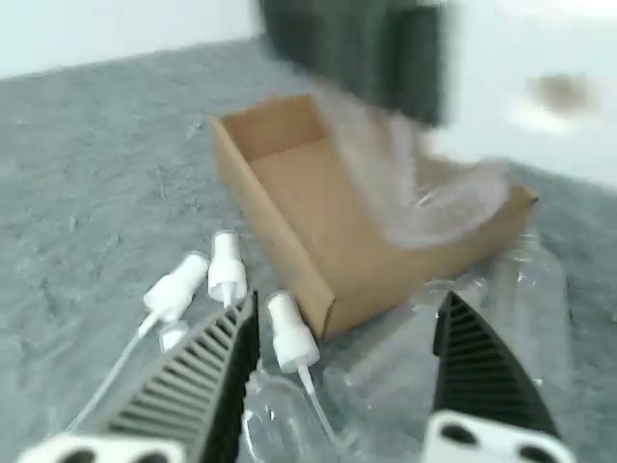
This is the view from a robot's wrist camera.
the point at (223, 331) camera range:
0.11m.
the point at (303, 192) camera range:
0.32m.
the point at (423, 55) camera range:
0.07m.
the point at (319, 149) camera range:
0.34m.
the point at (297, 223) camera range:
0.30m.
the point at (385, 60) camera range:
0.08m.
